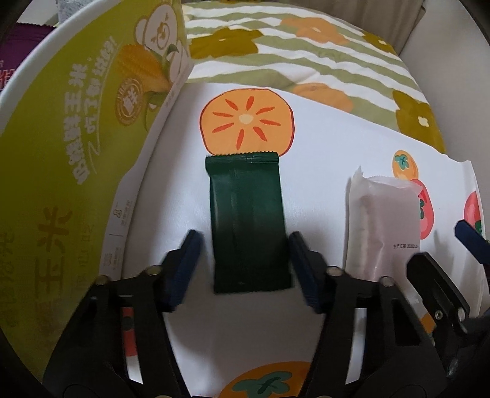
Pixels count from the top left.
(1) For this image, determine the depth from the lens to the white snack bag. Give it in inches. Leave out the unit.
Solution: 3.7
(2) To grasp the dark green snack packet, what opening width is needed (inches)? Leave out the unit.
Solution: 1.7
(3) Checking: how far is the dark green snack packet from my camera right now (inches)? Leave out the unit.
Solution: 4.4
